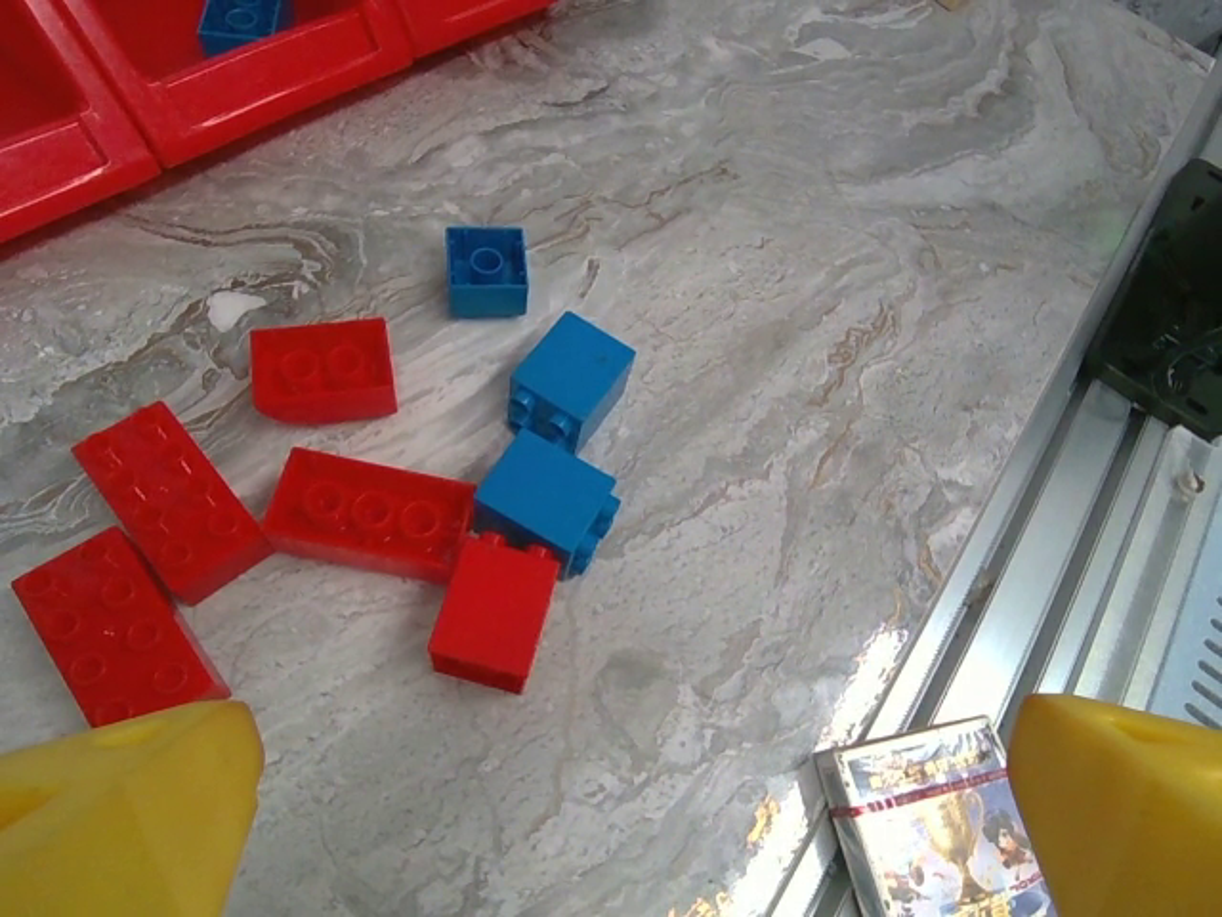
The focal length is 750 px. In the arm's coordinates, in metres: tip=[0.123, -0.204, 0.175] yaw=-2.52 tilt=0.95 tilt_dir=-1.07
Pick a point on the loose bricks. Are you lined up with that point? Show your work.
Loose bricks: pixel (367, 512)
Where the gripper would land if lowered vertically: (544, 811)
Error right in the picture: about -0.065 m
Error up in the picture: about 0.090 m
Picture right, in the arm's axes = (cos(yaw), sin(yaw)) = (cos(-2.52), sin(-2.52)) = (-0.813, -0.582)
Picture up, in the arm's axes = (-sin(yaw), cos(yaw)) = (0.582, -0.813)
Move = error right * picture right + error up * picture up = -0.065 * (-0.813, -0.582) + 0.090 * (0.582, -0.813) = (0.105, -0.035) m
Goal = tip + move = (0.123, -0.204) + (0.105, -0.035) = (0.228, -0.239) m
Length of the move = sqrt(0.105^2 + (-0.035)^2) = 0.111 m
Lined up (within 0.02 m)? 0.111 >= 0.02, so no
